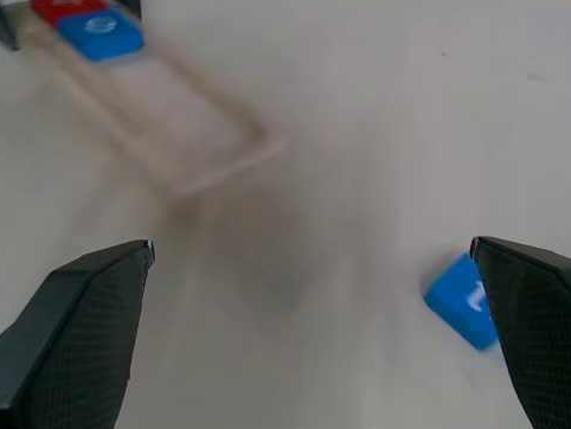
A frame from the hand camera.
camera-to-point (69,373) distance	6.4cm
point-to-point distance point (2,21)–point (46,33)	4.1cm
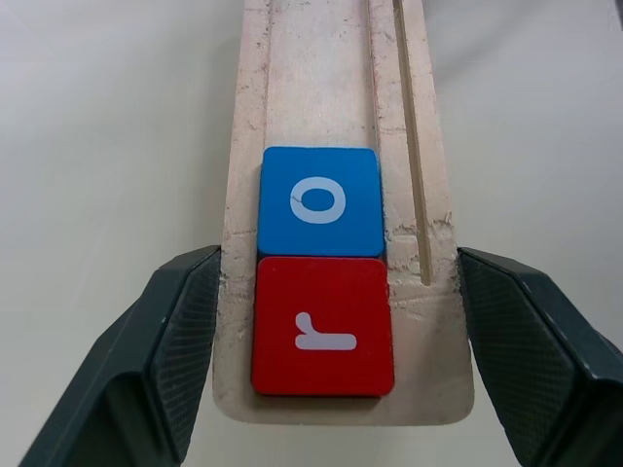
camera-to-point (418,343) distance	9.2cm
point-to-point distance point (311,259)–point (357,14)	9.2cm
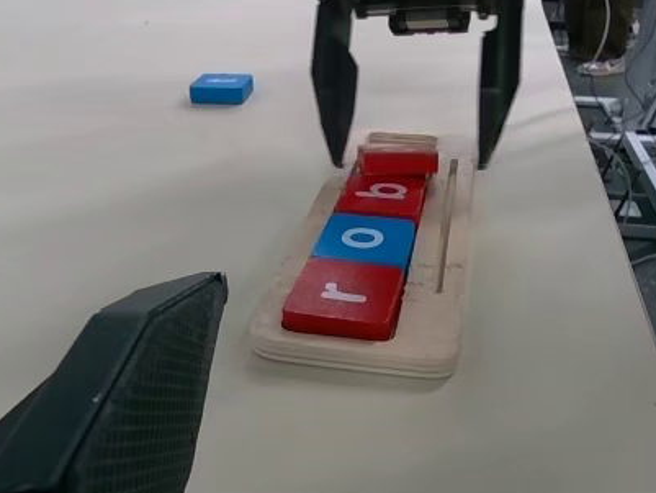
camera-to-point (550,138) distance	34.4cm
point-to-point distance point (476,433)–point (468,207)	10.7cm
